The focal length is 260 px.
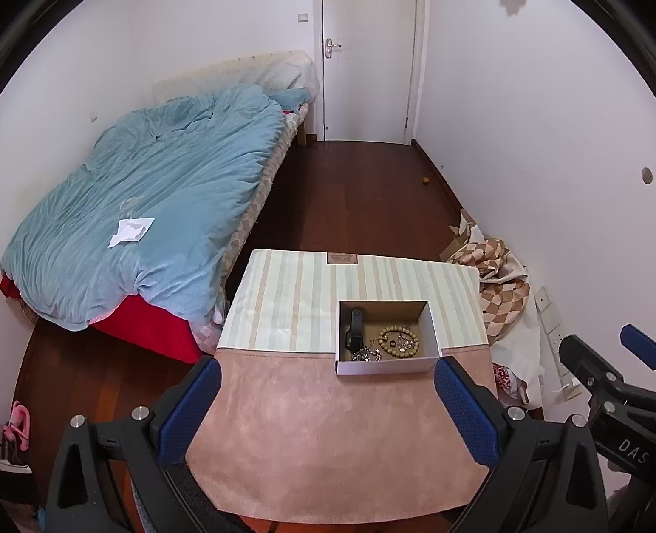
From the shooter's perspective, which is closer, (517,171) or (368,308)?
(368,308)

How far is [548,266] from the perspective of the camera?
725 mm

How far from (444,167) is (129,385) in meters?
2.295

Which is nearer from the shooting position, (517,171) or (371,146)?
(517,171)

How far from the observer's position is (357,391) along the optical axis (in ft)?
1.380

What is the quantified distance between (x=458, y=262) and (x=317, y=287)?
0.630m

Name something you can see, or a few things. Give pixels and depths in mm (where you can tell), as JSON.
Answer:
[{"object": "silvery chain", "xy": [365, 355]}, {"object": "brown wooden bead bracelet", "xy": [400, 342]}, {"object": "pink suede-like cloth", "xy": [324, 440], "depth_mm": 360}, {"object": "pale striped table cover", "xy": [290, 299], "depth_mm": 556}, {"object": "open white cardboard box", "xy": [386, 367], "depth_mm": 413}, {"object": "black watch-like band", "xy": [355, 329]}]

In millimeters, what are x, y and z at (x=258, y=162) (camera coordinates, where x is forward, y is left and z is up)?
(865, 247, 379)

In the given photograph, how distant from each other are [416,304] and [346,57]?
225.9 centimetres

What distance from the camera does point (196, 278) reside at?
0.502 m

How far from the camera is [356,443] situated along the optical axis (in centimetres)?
35.5

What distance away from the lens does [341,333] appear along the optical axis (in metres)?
0.496

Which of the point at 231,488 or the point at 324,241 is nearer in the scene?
the point at 231,488

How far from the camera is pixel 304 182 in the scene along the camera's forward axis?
1768 millimetres

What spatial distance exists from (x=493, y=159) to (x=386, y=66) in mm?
1444

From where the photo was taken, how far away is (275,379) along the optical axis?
435 mm

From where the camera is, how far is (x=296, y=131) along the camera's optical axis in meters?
1.469

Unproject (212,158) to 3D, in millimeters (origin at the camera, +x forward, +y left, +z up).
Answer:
(783, 397, 379)
